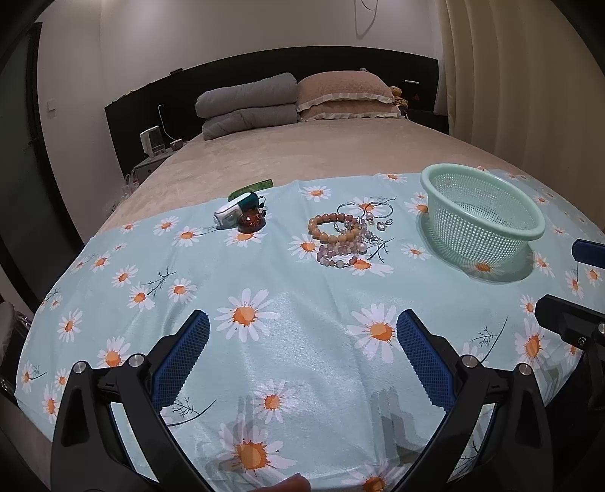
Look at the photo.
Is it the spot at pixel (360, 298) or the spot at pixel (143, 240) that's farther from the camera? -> the spot at pixel (143, 240)
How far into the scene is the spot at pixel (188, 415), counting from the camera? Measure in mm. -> 144 millimeters
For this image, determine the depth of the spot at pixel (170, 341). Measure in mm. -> 79 millimeters
